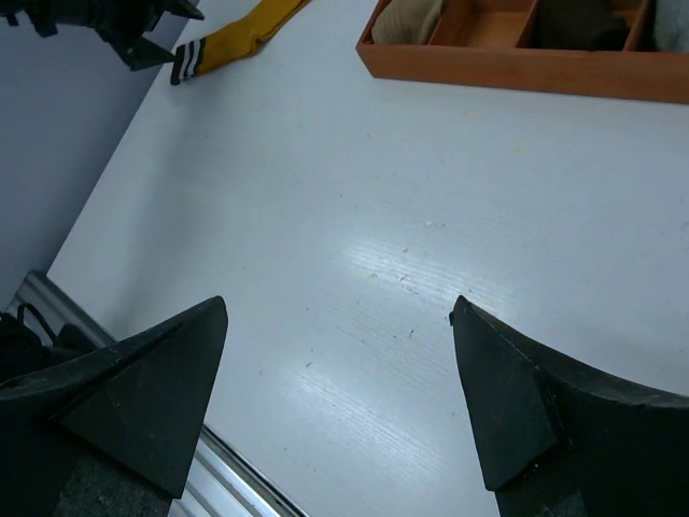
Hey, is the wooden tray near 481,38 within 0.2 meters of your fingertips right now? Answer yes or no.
No.
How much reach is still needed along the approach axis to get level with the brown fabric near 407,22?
Roughly 0.38 meters.
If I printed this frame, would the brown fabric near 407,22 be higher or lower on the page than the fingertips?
Higher.
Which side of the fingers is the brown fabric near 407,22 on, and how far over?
Right 0.06 meters.
